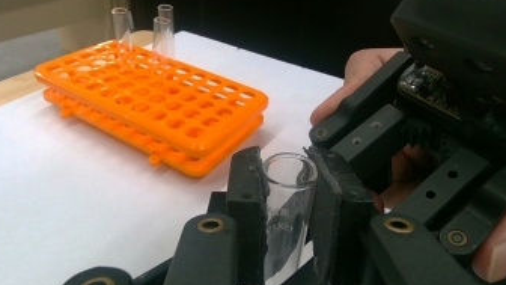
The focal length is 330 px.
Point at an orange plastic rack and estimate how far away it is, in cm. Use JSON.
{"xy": [176, 110], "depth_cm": 31.9}
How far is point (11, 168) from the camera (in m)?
0.31
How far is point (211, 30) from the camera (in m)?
1.32
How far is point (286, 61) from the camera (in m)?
1.17
